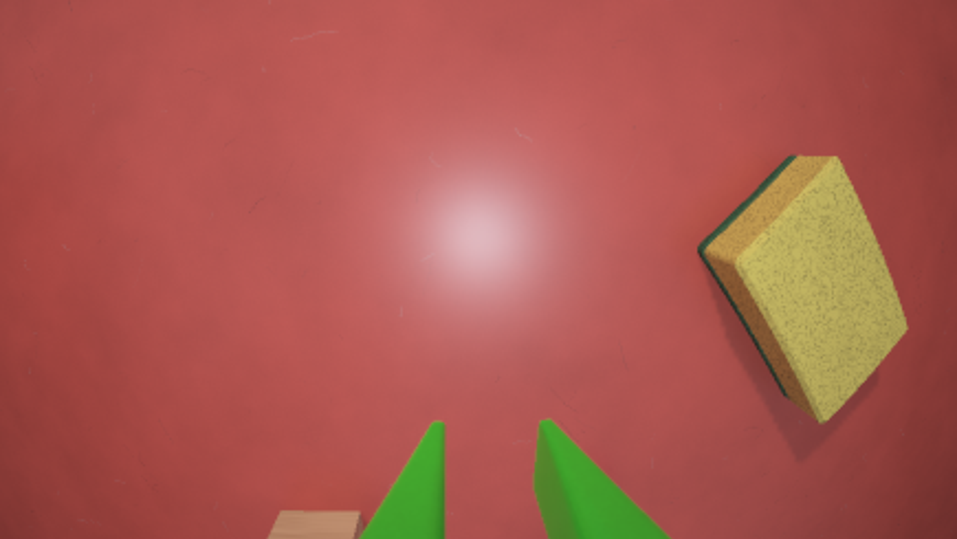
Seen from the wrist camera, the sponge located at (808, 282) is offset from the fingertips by 12.6 centimetres to the right.
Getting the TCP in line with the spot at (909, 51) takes 23.0 centimetres to the right and 12.5 centimetres up.
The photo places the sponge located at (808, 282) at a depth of 15.4 centimetres.
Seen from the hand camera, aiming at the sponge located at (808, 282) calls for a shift up.
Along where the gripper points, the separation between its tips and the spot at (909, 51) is 9.3 centimetres.
